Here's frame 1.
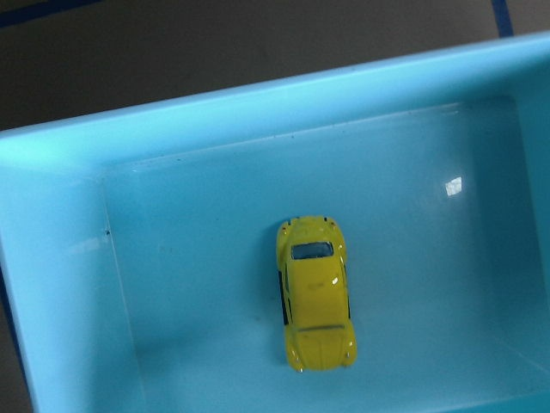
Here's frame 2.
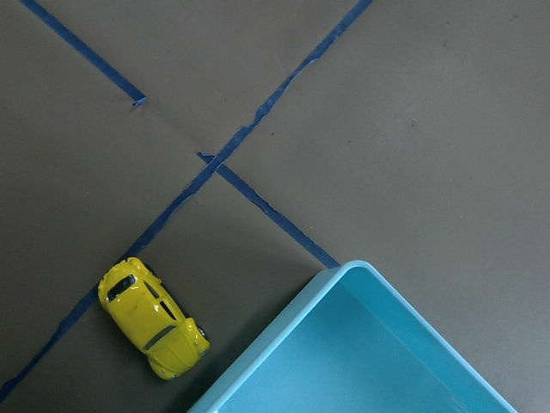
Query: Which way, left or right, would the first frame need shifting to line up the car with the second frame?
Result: Left
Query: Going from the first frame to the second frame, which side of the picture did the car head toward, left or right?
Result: Left
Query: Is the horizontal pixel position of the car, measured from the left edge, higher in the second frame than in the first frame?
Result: No
